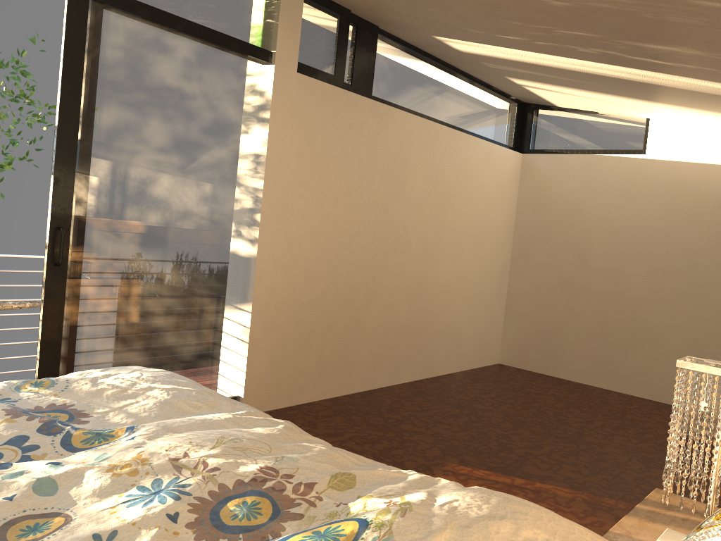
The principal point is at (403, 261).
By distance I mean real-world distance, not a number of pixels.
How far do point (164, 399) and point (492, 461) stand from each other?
199cm

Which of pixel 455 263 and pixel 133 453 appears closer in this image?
pixel 133 453

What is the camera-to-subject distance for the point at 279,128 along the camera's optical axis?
3507mm

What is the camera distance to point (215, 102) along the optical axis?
10.5 feet

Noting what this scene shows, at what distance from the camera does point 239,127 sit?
131 inches

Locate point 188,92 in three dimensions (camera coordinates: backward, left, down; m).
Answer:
(-3.08, 1.07, -0.83)

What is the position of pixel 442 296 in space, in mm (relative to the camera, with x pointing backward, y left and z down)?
(-4998, -309, 287)

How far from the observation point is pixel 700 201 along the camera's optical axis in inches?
191

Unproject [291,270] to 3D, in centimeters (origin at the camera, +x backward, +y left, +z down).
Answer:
(-370, 67, 6)

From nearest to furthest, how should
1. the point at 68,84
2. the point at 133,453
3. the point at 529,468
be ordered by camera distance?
1. the point at 133,453
2. the point at 68,84
3. the point at 529,468

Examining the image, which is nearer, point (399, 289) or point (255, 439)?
point (255, 439)

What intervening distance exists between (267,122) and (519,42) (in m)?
1.55

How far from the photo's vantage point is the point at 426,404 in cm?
417

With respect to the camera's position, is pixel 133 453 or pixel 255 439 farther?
pixel 255 439

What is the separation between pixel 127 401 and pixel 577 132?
475 centimetres

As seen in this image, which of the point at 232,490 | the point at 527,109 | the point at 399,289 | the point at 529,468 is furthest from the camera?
the point at 527,109

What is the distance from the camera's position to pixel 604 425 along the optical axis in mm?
4137

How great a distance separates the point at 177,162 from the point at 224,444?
2078 millimetres

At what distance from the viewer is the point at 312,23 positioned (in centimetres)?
366

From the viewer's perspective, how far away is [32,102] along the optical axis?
5.83 m

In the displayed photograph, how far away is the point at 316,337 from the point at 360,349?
45cm

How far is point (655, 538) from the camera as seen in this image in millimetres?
1756

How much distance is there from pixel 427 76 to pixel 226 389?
8.85ft
